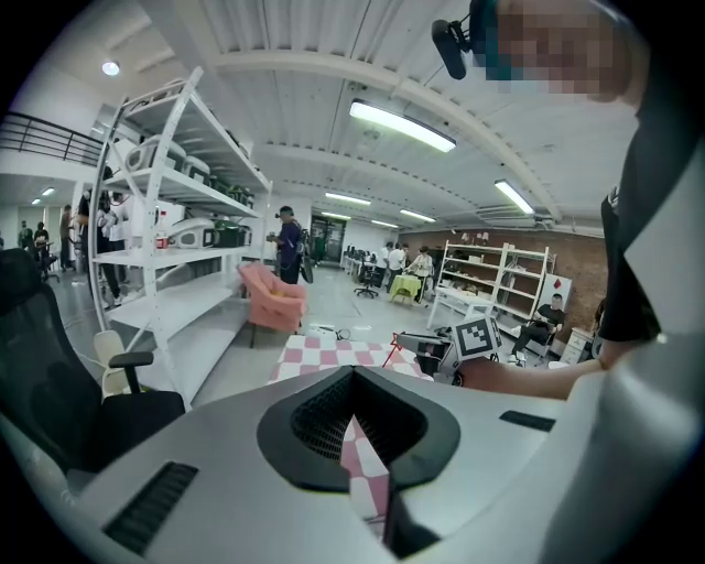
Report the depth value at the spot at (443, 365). 25 centimetres.
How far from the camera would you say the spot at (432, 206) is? 445 centimetres.
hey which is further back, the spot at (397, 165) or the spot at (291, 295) The spot at (397, 165).
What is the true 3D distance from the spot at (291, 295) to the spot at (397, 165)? 304 centimetres.
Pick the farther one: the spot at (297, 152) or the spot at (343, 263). The spot at (343, 263).
